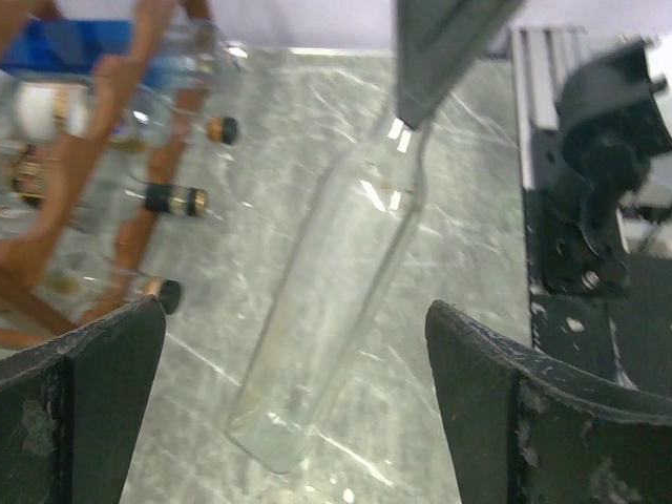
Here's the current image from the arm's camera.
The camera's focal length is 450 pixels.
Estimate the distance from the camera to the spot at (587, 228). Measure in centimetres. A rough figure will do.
42 cm

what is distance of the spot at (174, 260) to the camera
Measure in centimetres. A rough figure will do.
44 cm

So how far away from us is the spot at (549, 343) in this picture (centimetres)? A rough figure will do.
38 cm

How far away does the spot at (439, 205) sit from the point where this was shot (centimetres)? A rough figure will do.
46 cm

